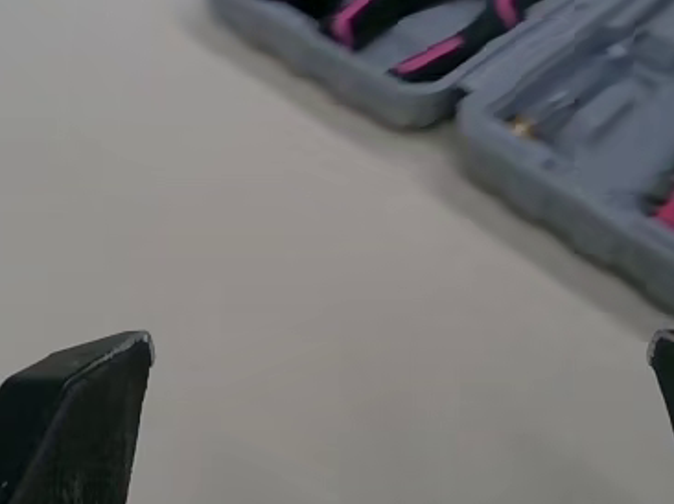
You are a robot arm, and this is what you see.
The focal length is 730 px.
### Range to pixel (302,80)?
roughly 271 mm

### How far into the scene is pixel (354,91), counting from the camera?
roughly 253 mm

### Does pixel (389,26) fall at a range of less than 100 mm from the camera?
no

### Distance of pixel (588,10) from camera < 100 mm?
no

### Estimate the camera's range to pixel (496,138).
roughly 225 mm

